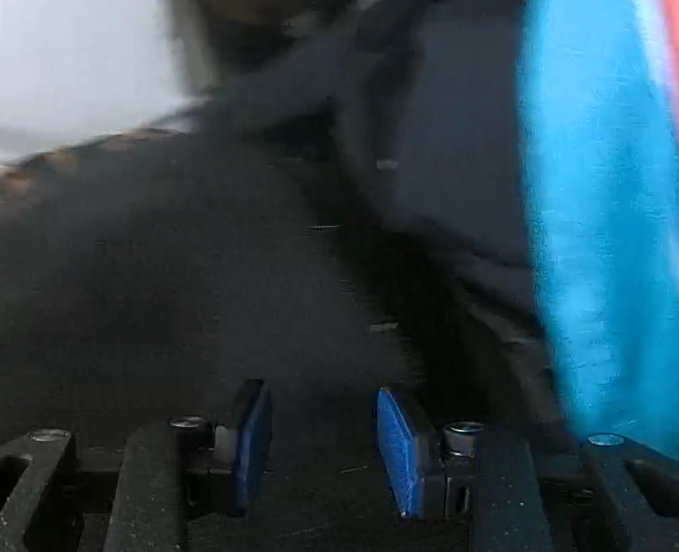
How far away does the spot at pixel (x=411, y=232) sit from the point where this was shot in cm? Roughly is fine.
27 centimetres.
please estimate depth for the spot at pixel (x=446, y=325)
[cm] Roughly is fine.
24 centimetres.
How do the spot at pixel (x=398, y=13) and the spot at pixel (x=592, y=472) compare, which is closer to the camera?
The spot at pixel (x=592, y=472).
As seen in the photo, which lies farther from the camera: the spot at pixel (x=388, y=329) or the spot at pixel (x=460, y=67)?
The spot at pixel (x=460, y=67).
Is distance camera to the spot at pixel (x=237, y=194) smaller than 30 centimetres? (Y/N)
Y.
